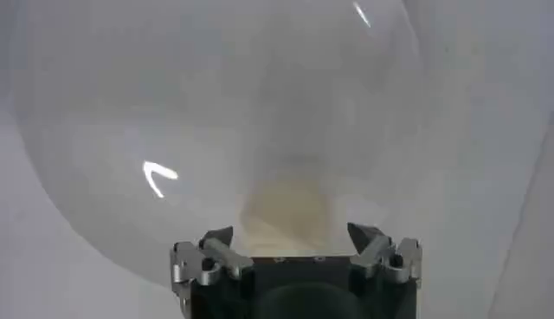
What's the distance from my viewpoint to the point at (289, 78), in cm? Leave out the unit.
24
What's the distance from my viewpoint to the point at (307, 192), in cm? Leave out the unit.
27
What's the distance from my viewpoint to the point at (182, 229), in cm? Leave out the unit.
25
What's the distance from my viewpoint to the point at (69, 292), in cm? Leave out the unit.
25
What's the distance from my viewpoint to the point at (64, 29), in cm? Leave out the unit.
20
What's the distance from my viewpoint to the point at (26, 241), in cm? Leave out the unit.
23
